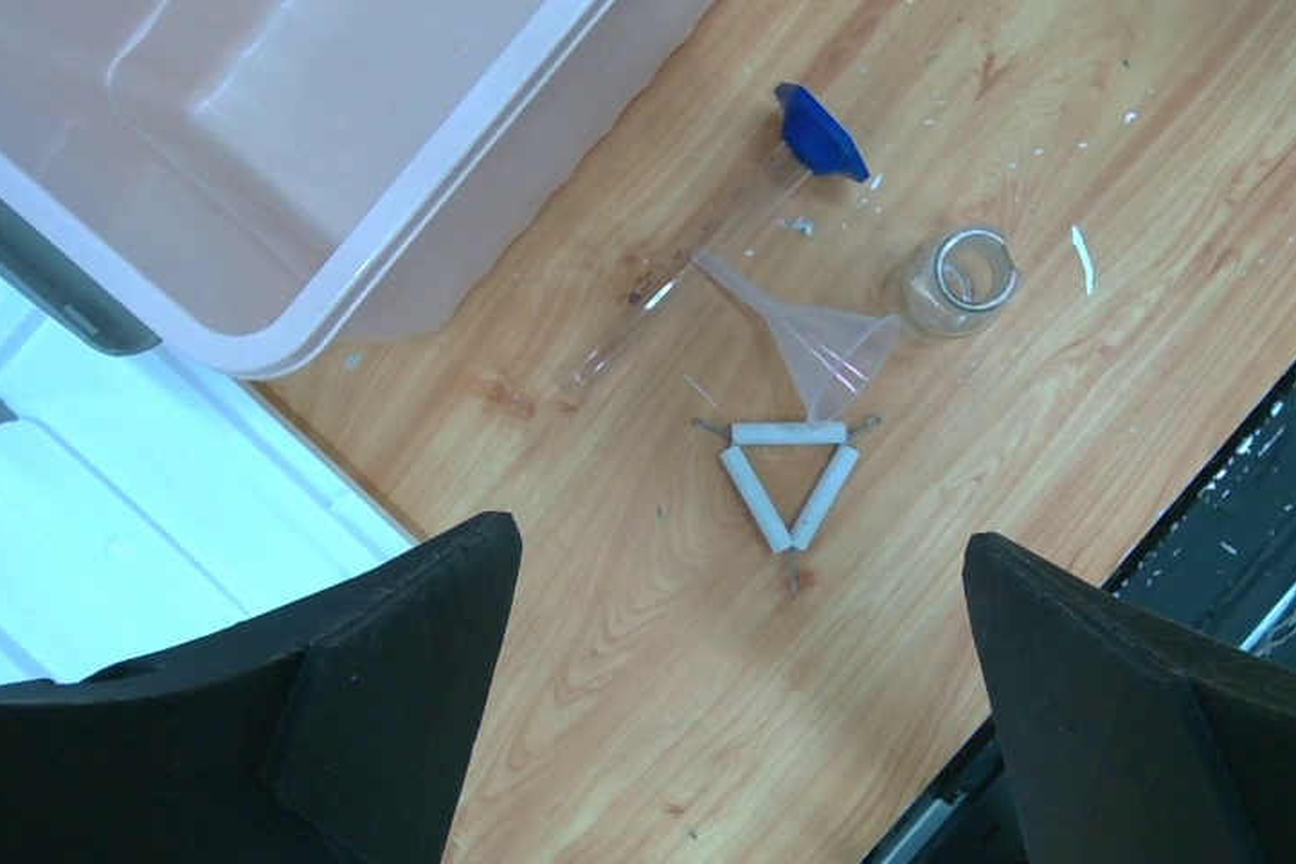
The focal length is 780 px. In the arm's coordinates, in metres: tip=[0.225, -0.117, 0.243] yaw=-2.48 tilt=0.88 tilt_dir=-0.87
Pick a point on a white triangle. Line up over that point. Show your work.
White triangle: pixel (791, 472)
Spot straight below the gripper: (765, 482)
Gap right in the image ~ 0.012 m
Gap up in the image ~ 0.006 m
Image right, in the arm's axes = (cos(yaw), sin(yaw)) = (cos(-2.48), sin(-2.48)) = (-0.789, -0.614)
Image up, in the arm's axes = (-sin(yaw), cos(yaw)) = (0.614, -0.789)
Move = gap right * image right + gap up * image up = 0.012 * (-0.789, -0.614) + 0.006 * (0.614, -0.789) = (-0.006, -0.012) m
New position = tip + move = (0.225, -0.117) + (-0.006, -0.012) = (0.219, -0.129) m
Distance to move = sqrt((-0.006)**2 + (-0.012)**2) = 0.013 m
Lined up before the move (within 0.02 m)? 0.013 < 0.02, so yes
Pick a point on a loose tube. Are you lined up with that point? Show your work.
Loose tube: pixel (675, 290)
Spot straight below the gripper: (765, 482)
Gap right in the image ~ -0.046 m
Gap up in the image ~ 0.093 m
Image right, in the arm's axes = (cos(yaw), sin(yaw)) = (cos(-2.48), sin(-2.48)) = (-0.789, -0.614)
Image up, in the arm's axes = (-sin(yaw), cos(yaw)) = (0.614, -0.789)
Move = gap right * image right + gap up * image up = -0.046 * (-0.789, -0.614) + 0.093 * (0.614, -0.789) = (0.093, -0.045) m
New position = tip + move = (0.225, -0.117) + (0.093, -0.045) = (0.318, -0.162) m
Distance to move = sqrt(0.093**2 + (-0.045)**2) = 0.103 m
Lined up (within 0.02 m)? 0.103 >= 0.02, so no
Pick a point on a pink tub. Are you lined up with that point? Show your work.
Pink tub: pixel (290, 162)
Spot straight below the gripper: (765, 482)
Gap right in the image ~ -0.238 m
Gap up in the image ~ 0.154 m
Image right, in the arm's axes = (cos(yaw), sin(yaw)) = (cos(-2.48), sin(-2.48)) = (-0.789, -0.614)
Image up, in the arm's axes = (-sin(yaw), cos(yaw)) = (0.614, -0.789)
Move = gap right * image right + gap up * image up = -0.238 * (-0.789, -0.614) + 0.154 * (0.614, -0.789) = (0.282, 0.025) m
New position = tip + move = (0.225, -0.117) + (0.282, 0.025) = (0.507, -0.092) m
Distance to move = sqrt(0.282**2 + 0.025**2) = 0.283 m
Lined up (within 0.02 m)? 0.283 >= 0.02, so no
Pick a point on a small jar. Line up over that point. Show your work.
Small jar: pixel (958, 281)
Spot straight below the gripper: (765, 482)
Gap right in the image ~ 0.075 m
Gap up in the image ~ 0.083 m
Image right, in the arm's axes = (cos(yaw), sin(yaw)) = (cos(-2.48), sin(-2.48)) = (-0.789, -0.614)
Image up, in the arm's axes = (-sin(yaw), cos(yaw)) = (0.614, -0.789)
Move = gap right * image right + gap up * image up = 0.075 * (-0.789, -0.614) + 0.083 * (0.614, -0.789) = (-0.008, -0.112) m
New position = tip + move = (0.225, -0.117) + (-0.008, -0.112) = (0.217, -0.229) m
Distance to move = sqrt((-0.008)**2 + (-0.112)**2) = 0.112 m
Lined up before the move (within 0.02 m)? 0.112 >= 0.02, so no
